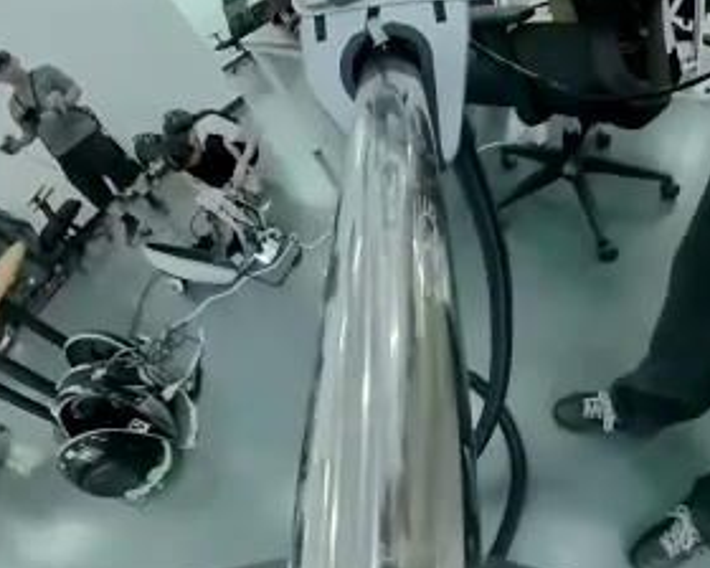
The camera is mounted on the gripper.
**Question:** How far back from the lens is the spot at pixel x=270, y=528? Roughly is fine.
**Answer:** It's roughly 38 inches from the lens.

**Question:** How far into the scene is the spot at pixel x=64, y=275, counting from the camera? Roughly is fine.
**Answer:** Looks like 129 inches.

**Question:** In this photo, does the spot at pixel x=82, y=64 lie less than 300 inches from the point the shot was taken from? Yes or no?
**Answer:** yes

